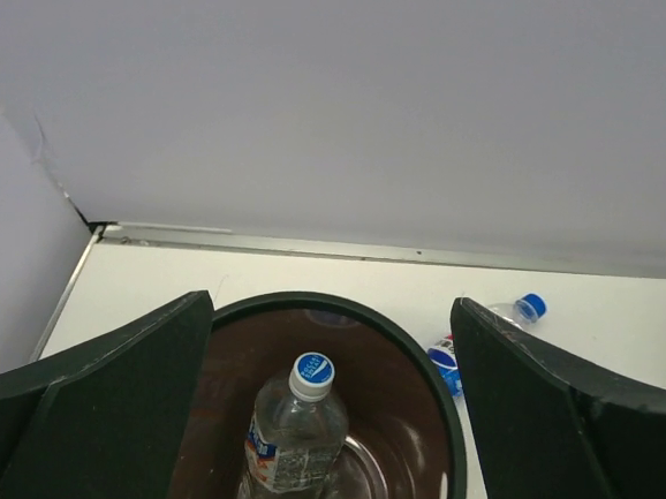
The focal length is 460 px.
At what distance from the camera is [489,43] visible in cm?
37.9

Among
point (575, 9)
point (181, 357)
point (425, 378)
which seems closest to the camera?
point (181, 357)

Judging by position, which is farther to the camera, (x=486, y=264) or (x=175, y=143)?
(x=486, y=264)

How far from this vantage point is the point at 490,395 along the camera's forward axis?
0.358 ft

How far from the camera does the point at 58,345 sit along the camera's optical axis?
0.554 metres

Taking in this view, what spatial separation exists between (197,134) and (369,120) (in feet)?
0.633

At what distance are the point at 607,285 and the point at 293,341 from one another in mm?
461

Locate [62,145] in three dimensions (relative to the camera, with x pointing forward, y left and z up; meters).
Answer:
(0.549, 0.324, 0.124)

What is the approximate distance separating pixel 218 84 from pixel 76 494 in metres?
0.429

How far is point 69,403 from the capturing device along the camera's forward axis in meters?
0.076

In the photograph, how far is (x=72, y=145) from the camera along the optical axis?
54.7 centimetres

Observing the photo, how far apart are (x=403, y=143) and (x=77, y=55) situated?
1.091 feet

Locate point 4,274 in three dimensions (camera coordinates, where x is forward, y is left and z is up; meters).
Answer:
(0.536, 0.387, -0.030)

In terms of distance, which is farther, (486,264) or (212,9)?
(486,264)

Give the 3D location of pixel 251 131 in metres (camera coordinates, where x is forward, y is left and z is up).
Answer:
(0.494, 0.088, 0.127)

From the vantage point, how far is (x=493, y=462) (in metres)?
0.106

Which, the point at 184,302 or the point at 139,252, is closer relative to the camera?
the point at 184,302

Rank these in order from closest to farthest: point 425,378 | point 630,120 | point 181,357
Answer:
1. point 181,357
2. point 425,378
3. point 630,120

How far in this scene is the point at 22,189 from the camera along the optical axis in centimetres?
55.4

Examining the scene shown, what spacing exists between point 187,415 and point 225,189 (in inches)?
18.76

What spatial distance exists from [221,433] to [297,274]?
0.923 feet

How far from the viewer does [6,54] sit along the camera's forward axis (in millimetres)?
449

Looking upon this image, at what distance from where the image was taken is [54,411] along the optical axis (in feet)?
0.239
